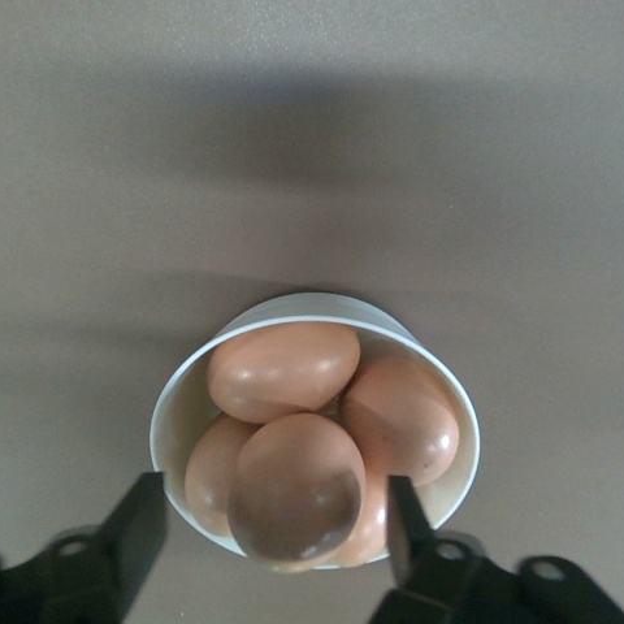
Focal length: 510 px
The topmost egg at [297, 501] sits 1.7 cm from the gripper's fingertips.
